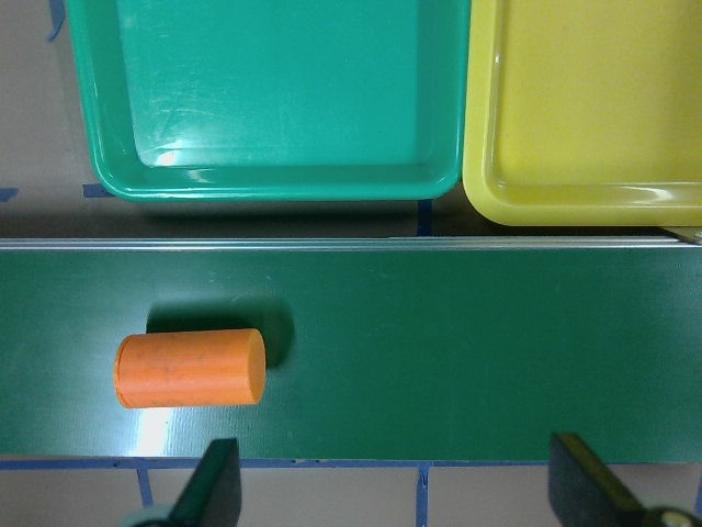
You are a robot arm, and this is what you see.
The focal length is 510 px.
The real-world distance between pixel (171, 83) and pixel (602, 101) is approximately twenty-nine centimetres.
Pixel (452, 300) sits thirty-one centimetres from the camera.
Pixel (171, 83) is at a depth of thirty-five centimetres.
